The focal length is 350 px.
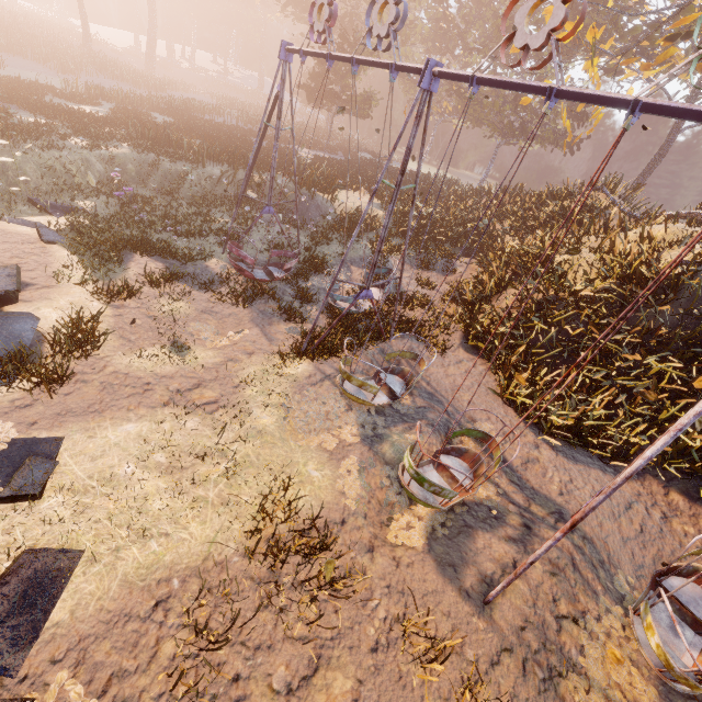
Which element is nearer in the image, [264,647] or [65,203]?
[264,647]

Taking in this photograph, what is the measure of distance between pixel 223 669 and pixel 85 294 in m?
8.51

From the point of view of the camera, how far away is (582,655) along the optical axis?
17.1ft

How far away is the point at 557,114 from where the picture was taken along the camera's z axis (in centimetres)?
3500

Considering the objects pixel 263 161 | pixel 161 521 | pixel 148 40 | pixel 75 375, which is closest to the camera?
pixel 161 521

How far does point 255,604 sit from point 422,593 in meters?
2.36

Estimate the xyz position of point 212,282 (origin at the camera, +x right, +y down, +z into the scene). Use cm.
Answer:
(-420, -207, 1062)

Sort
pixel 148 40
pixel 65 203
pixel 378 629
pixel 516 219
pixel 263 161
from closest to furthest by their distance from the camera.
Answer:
pixel 378 629
pixel 65 203
pixel 516 219
pixel 263 161
pixel 148 40

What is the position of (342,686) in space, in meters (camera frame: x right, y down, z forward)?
(-0.09, 3.81, 3.99)

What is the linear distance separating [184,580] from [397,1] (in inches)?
398

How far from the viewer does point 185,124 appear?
24.5m

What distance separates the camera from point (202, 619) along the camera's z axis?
4.16 metres

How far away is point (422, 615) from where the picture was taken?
4.64 meters

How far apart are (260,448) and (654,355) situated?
9504 mm

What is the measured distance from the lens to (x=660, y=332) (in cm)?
898

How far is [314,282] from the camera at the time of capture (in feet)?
42.2

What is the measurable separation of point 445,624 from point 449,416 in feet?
14.5

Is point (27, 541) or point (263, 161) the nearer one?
point (27, 541)

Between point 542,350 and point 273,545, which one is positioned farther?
point 542,350

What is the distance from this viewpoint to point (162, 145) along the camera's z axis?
18.3 m

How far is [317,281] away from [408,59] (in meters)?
44.8

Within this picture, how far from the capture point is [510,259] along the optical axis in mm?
13875

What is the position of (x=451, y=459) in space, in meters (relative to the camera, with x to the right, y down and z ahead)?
(1.99, 2.15, 6.97)
